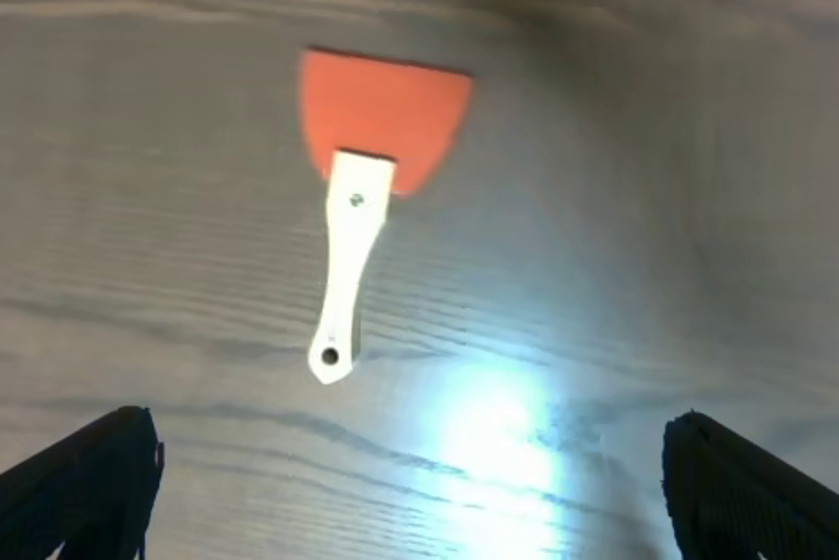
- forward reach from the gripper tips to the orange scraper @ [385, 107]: 0.249 metres
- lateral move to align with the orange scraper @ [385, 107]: left: 0.015 metres
